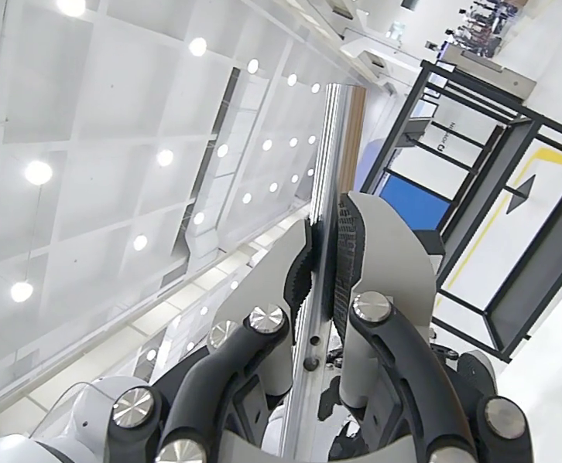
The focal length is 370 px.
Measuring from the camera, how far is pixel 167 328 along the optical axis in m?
5.068

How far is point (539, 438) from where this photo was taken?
1.404ft

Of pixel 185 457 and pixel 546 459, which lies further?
pixel 546 459

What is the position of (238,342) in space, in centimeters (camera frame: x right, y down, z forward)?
(-1.0, 2.4, 8.4)

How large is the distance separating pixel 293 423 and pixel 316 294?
1.94 inches

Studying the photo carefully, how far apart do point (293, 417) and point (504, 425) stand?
85 millimetres

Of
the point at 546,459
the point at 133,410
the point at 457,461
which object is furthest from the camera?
the point at 546,459

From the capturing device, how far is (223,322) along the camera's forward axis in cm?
8.9

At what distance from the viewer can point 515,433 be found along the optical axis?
6.4cm

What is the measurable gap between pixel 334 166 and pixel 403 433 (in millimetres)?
75

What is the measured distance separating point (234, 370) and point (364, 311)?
0.098 ft

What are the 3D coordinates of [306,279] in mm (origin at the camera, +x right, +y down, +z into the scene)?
(7, 15, 116)

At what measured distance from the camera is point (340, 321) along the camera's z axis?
119mm

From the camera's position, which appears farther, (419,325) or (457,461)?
(419,325)

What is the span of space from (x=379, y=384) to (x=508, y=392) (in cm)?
61.5

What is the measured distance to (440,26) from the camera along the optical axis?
4984mm

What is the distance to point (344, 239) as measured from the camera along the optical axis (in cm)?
11.4

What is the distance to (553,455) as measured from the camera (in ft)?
1.288

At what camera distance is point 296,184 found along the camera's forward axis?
667.7 cm

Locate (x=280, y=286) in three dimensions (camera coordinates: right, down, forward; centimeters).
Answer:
(-0.1, 1.5, 10.0)

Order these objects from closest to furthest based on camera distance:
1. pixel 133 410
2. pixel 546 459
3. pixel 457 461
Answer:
pixel 457 461 < pixel 133 410 < pixel 546 459

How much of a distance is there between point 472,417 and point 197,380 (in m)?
0.055

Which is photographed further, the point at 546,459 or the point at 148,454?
the point at 546,459
